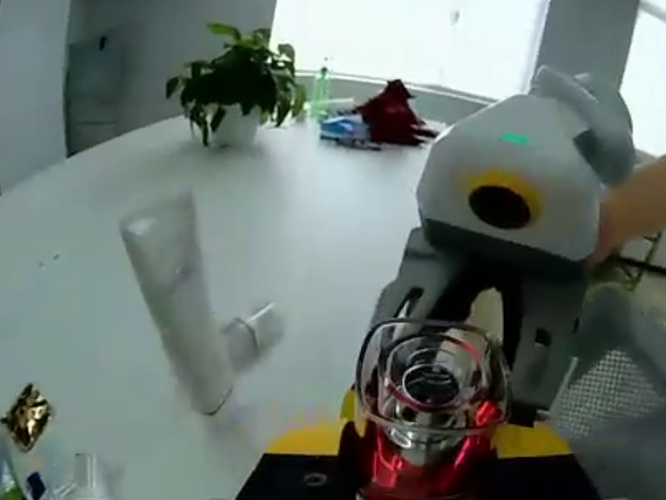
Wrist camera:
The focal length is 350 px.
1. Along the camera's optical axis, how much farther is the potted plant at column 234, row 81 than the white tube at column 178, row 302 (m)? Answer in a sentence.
It's 0.624 metres farther away.
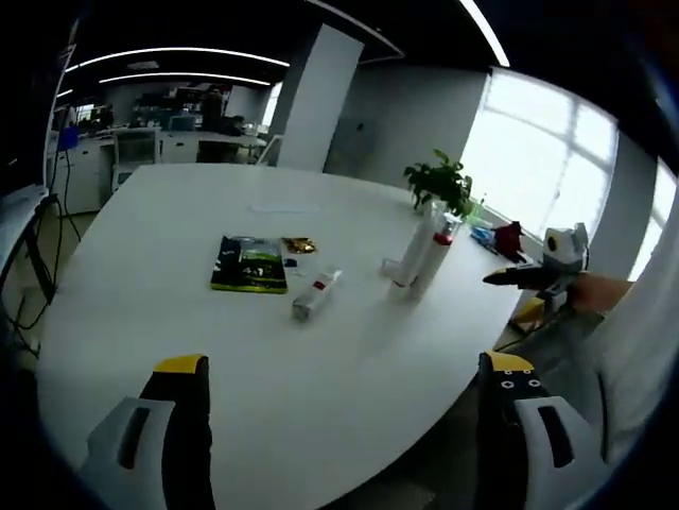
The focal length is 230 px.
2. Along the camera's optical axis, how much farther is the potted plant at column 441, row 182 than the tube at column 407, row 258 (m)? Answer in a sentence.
It's 0.619 metres farther away.
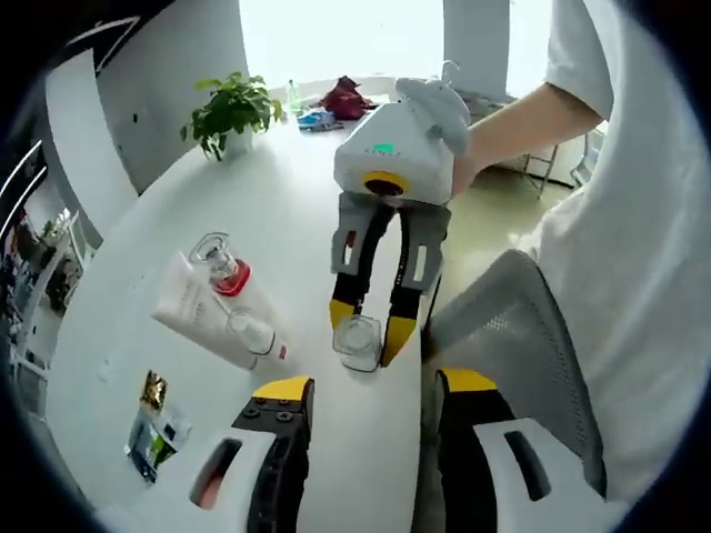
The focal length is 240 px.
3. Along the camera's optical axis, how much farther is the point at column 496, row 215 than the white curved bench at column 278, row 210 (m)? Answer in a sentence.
It's 1.139 metres farther away.
